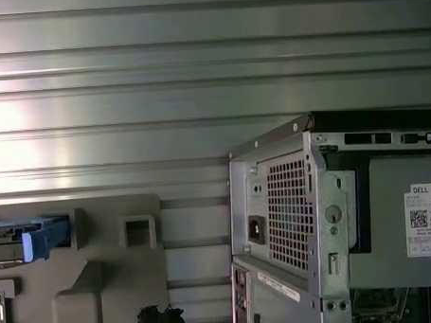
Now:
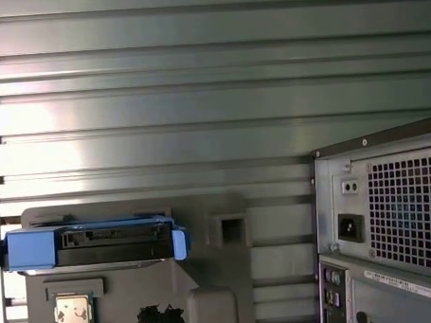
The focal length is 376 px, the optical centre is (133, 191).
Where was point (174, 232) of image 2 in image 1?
[23, 235]
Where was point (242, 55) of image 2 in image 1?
[160, 57]
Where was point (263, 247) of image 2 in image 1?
[180, 249]
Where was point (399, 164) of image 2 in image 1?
[286, 166]
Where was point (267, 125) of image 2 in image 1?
[184, 127]
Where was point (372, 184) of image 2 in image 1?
[270, 186]
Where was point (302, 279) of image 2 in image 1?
[219, 281]
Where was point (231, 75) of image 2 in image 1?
[148, 77]
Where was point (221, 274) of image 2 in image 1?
[135, 275]
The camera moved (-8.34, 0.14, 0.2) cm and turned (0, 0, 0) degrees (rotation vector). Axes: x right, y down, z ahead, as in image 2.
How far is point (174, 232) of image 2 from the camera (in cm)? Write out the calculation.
In image 1: (23, 235)
Lens distortion: small
With the camera's turn undone = (23, 235) rotated by (0, 0, 0) degrees = (23, 235)
Shift in x = 23 - 174 = -151 px
Pixels from centre = 23 - 133 = -110 px
Depth = (focal length * move right - pixels from centre * move ahead) / shift = (376 * (-8.34) - (-110) * 0.2) / (-151) = (-3135.84 - (-22)) / (-151) = -3113.84 / (-151) = 20.6 cm
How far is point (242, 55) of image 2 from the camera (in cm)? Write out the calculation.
In image 1: (160, 57)
Lens distortion: small
With the camera's turn undone = (160, 57) rotated by (0, 0, 0) degrees = (160, 57)
Shift in x = 160 - 242 = -82 px
Pixels from centre = 160 - 133 = 27 px
Depth = (focal length * move right - pixels from centre * move ahead) / shift = (376 * (-8.34) - 27 * 0.2) / (-82) = (-3135.84 - 5.4) / (-82) = -3141.24 / (-82) = 38.3 cm
